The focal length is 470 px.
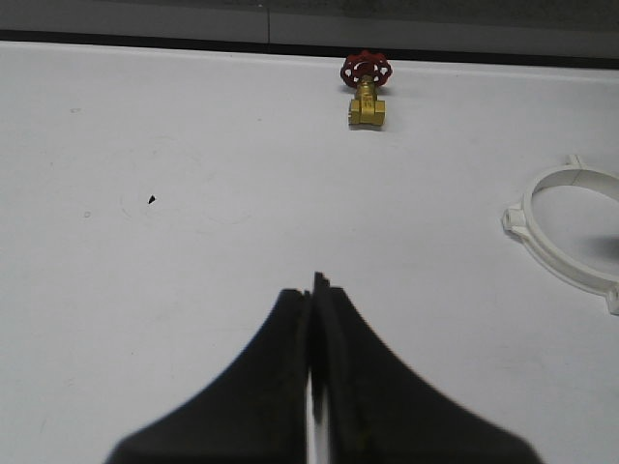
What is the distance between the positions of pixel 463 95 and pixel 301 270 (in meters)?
0.285

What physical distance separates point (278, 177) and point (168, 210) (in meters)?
0.100

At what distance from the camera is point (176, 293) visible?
1.154 feet

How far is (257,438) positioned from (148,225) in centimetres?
35.5

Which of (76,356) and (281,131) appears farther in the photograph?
(281,131)

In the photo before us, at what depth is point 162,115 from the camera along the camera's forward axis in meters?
0.481

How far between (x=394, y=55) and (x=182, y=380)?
0.425 metres

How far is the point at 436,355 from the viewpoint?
32.7 cm

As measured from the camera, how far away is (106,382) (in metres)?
0.309

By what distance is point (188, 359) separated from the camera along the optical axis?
32.0cm

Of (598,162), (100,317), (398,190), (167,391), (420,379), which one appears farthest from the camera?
(598,162)

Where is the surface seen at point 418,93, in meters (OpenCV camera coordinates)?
(0.117, -0.127, 0.517)

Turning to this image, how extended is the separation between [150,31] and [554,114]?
1.493 ft

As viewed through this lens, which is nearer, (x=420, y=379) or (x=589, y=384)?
(x=420, y=379)

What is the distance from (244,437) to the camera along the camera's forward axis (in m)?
0.060

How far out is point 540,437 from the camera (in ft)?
0.967

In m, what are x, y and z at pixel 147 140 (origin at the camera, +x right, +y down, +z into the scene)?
(-0.156, -0.067, 0.457)

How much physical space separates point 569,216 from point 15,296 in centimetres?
44.4

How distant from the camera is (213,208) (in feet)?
1.332

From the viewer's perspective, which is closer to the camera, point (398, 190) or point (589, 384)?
point (589, 384)

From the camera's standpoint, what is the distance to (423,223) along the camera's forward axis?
1.316ft

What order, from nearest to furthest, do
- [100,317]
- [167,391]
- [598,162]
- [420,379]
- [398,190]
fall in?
[420,379], [167,391], [100,317], [398,190], [598,162]

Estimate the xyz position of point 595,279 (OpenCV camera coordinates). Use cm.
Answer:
(21.2, 5.1, 35.5)
